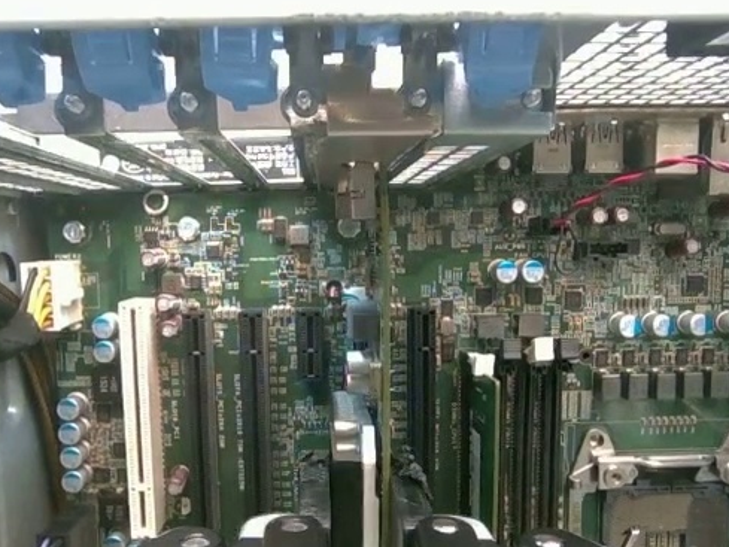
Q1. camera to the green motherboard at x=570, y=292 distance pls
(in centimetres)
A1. roughly 22.1cm

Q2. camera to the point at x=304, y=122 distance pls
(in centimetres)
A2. roughly 10.8cm

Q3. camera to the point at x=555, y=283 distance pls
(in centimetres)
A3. roughly 22.2cm

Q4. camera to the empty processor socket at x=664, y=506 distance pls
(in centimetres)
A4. roughly 22.8cm

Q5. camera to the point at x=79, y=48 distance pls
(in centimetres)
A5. roughly 8.8cm

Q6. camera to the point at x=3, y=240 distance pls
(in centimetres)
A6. roughly 19.1cm

